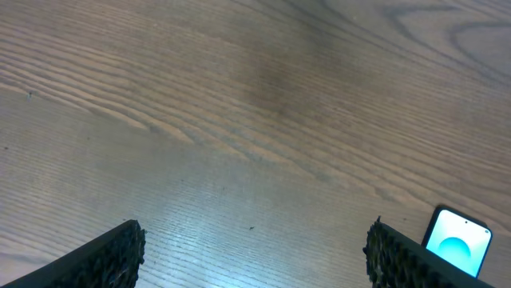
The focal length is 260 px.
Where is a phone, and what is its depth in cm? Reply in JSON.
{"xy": [458, 235], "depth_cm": 32.4}
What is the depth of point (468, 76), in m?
0.352
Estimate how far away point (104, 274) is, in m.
0.074
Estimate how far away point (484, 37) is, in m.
0.357
